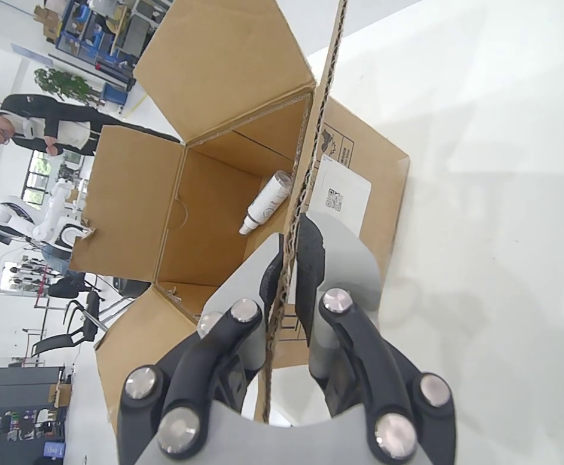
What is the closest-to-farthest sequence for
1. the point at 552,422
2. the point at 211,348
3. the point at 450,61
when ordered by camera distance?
the point at 211,348, the point at 552,422, the point at 450,61

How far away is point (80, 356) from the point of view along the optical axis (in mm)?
3911

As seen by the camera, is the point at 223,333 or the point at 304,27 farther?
the point at 304,27

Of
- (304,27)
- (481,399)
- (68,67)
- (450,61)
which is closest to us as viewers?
(481,399)

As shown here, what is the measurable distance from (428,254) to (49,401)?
5520 mm

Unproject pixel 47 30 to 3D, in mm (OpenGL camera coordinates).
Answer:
(-3697, 3182, -4346)

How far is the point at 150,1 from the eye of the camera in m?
4.261

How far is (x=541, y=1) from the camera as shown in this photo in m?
0.244

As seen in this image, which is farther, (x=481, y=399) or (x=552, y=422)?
(x=481, y=399)

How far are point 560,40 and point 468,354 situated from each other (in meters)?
0.294

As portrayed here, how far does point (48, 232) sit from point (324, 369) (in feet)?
7.681

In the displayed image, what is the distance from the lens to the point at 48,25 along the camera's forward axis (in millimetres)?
4295

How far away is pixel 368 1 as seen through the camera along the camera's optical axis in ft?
4.563

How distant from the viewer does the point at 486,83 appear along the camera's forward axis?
0.893 ft

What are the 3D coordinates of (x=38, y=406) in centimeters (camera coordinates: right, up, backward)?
(-340.1, -242.2, -380.7)

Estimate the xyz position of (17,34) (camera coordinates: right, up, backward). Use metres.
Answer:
(-4.120, 3.086, -4.242)

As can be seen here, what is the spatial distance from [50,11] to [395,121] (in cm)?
627.9

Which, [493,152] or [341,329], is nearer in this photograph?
[341,329]

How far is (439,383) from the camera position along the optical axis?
2.61 inches

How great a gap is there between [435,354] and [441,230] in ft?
0.385

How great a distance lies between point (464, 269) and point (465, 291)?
2.0 cm

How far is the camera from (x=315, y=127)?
13.7 centimetres

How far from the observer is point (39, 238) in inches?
71.99
